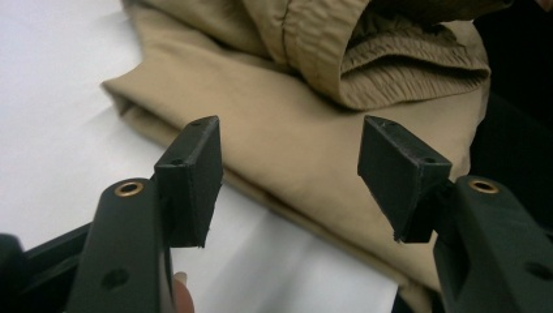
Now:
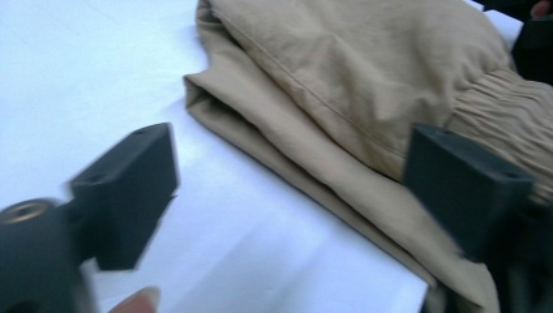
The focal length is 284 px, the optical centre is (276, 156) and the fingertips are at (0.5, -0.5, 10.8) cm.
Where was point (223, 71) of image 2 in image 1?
[153, 68]
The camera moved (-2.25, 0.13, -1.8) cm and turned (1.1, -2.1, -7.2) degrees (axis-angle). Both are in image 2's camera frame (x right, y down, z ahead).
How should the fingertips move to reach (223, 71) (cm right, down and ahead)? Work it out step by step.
Match in image 1: (153, 68)
Lens distortion: small
With the camera's turn undone = (153, 68) rotated by (-1.1, 2.1, 7.2) degrees = (177, 61)
Disparity in x = 177 - 223 = -46 px
Pixels from centre = 177 - 276 = -99 px
Depth = (focal length * move right - pixels from centre * move ahead) / disparity = (284 * (-2.25) - (-99) * (-1.8)) / (-46) = (-639 - 178.2) / (-46) = -817.2 / (-46) = 17.8 cm
Right of the camera = (x - centre x) * depth / focal length = (223 - 276) * 17.8 / 284 = -3.3 cm
Down from the camera = (y - centre y) * depth / focal length = (71 - 156) * 17.8 / 284 = -5.3 cm
Offset = (right, down, depth) - fingertips = (-3.3, -5.3, 17.8) - (0.5, -0.5, 10.8) = (-3.8, -4.8, 7.0) cm
Is that point where the fingertips would close? no
